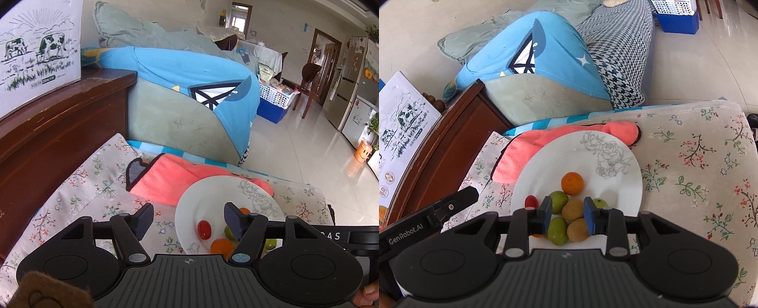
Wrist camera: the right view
Question: the camera and the surface at (513,151) more than 30 inches apart?
Answer: no

Question: Judge whether the brownish fruit at (573,210) lies more than 16 inches away from the camera.
Answer: no

Question: which one is more distant the orange at (571,184) or the surface at (616,64)
Answer: the surface at (616,64)

Question: need distance the brownish fruit at (573,210) to the orange at (571,184)
Answer: 1.4 inches

Question: I want the one farther from the camera, the surface at (653,219) or the surface at (592,41).
Answer: the surface at (592,41)

Question: If I drew a straight line from the surface at (592,41) to the surface at (690,113), how long would it be?
Answer: 15.3 inches

Question: What's the depth to the surface at (685,177)?
Answer: 7.1 inches

Question: From this vantage point, how far off is the surface at (690,113)?
Answer: 8.8 inches

